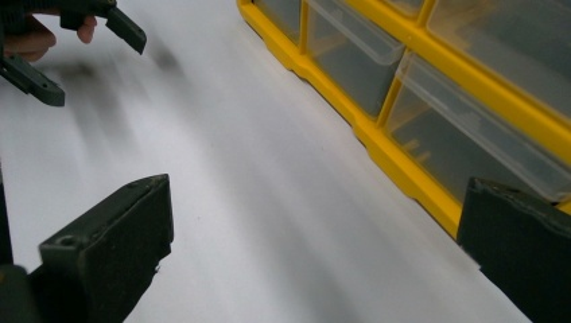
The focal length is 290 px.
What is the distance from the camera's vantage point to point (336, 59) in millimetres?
265

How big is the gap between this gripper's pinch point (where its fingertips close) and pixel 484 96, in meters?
0.115

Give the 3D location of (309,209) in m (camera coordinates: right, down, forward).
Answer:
(0.020, 0.040, 0.243)

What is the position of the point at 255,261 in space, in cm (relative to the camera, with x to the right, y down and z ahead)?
(-2.2, 7.6, 22.0)

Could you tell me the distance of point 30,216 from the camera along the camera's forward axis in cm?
24.2

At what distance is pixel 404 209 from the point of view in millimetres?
242

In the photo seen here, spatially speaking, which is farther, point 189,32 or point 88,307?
point 189,32

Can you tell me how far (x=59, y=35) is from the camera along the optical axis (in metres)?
0.375

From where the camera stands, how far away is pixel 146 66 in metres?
0.342

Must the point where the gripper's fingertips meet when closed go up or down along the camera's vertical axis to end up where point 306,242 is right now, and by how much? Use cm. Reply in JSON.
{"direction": "down", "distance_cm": 5.7}

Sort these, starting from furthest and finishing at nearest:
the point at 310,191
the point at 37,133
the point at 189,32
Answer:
the point at 189,32 → the point at 37,133 → the point at 310,191

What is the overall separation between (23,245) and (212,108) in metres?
0.193

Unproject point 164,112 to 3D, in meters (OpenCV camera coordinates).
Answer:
(-0.124, -0.051, 0.303)

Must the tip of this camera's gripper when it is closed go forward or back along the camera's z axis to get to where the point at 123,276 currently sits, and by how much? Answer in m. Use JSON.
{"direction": "back", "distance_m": 0.047}

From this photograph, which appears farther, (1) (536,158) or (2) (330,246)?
(2) (330,246)

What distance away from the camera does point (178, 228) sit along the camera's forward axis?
23.5 cm

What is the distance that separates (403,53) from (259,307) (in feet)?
0.651

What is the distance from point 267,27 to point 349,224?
0.239 m

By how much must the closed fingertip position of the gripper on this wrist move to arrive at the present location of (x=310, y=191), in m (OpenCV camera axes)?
(0.013, 0.020, 0.139)

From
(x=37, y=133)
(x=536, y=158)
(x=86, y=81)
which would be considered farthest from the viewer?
(x=86, y=81)

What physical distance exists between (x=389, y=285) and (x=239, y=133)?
7.26 inches

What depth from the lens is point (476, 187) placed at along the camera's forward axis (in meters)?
0.082

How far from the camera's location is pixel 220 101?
31.1 cm

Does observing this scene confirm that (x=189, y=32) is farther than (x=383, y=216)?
Yes

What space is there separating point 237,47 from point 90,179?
0.716ft

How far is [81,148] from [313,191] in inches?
8.83

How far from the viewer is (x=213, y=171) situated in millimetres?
263
